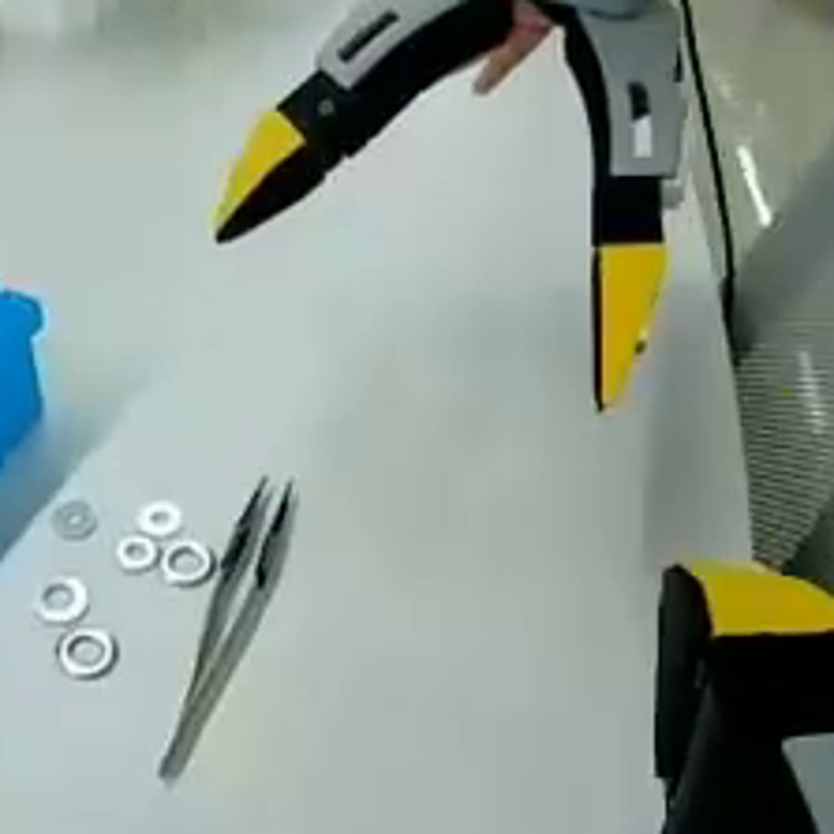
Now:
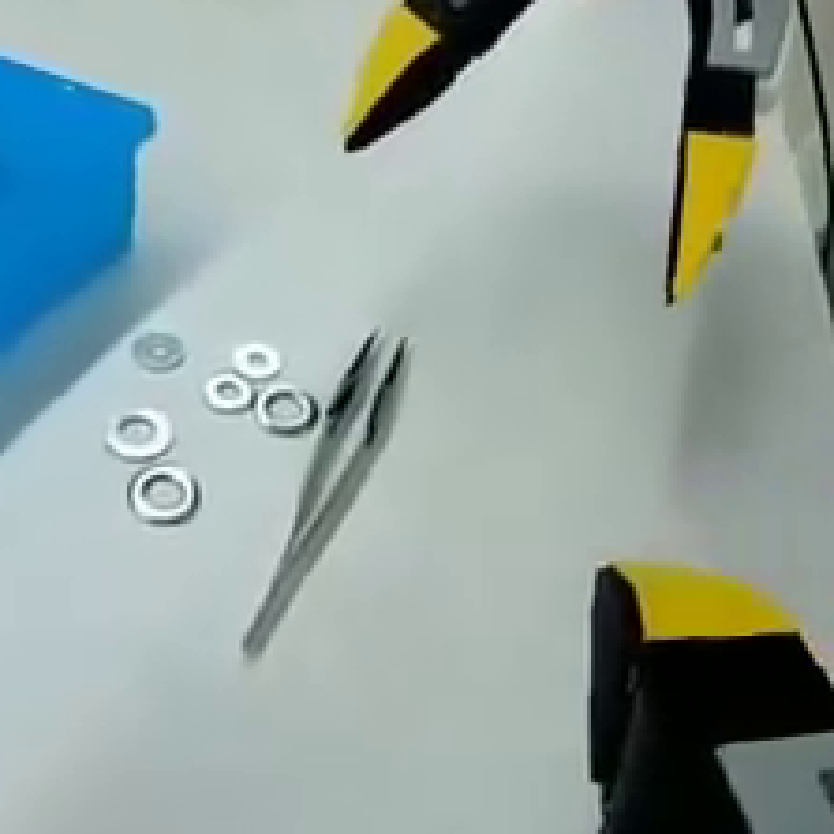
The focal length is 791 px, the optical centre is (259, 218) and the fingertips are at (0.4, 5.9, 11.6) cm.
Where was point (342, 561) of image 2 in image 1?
[244, 693]
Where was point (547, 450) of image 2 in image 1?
[438, 572]
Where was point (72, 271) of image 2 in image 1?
out of view
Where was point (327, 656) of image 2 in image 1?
[233, 778]
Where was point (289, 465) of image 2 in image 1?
[191, 615]
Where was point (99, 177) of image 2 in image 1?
[1, 366]
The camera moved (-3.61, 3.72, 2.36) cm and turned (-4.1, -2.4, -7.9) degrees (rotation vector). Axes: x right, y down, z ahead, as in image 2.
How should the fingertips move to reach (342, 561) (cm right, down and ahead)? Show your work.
In image 1: (244, 693)
Lens distortion: too large to triangulate
Estimated depth ≈ 19.0 cm
Right of the camera ≈ 2.1 cm
Down from the camera ≈ 8.9 cm
From the fingertips = (right, down, depth) − fingertips = (2.1, 8.9, 19.0) − (0.4, 5.9, 11.6) = (1.7, 3.0, 7.4) cm
Between the fingers? no
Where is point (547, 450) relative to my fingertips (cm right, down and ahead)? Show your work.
In image 1: (438, 572)
Lens distortion: too large to triangulate
Estimated depth ≈ 22.6 cm
Right of the camera ≈ 8.9 cm
Down from the camera ≈ 7.2 cm
From the fingertips = (right, down, depth) − fingertips = (8.9, 7.2, 22.6) − (0.4, 5.9, 11.6) = (8.5, 1.3, 11.0) cm
Between the fingers? no
